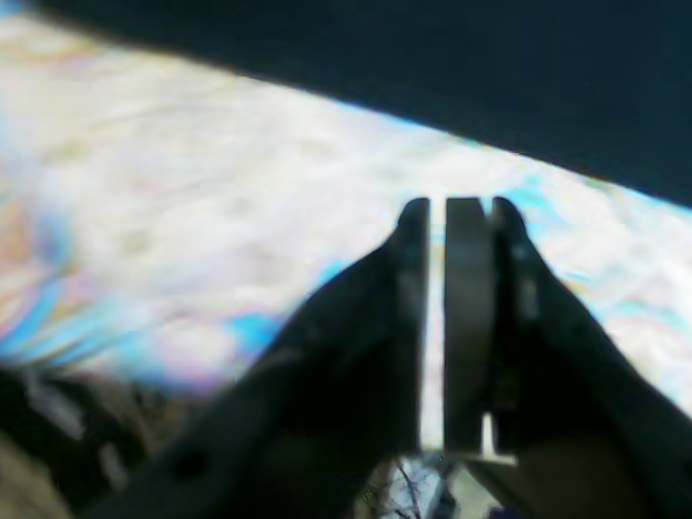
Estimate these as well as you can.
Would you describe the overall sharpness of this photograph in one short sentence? The photograph is largely blurred, with little fine detail visible on most surfaces.
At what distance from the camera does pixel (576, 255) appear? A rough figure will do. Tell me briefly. The picture puts pixel (576, 255) at a depth of 22 centimetres.
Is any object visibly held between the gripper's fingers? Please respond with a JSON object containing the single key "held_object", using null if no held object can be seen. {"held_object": null}
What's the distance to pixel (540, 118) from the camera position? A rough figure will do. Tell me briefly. The camera is separated from pixel (540, 118) by 22 centimetres.
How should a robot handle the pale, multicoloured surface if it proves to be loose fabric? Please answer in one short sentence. It should pinch a fold or an edge gently and lift slowly to avoid snagging the material.
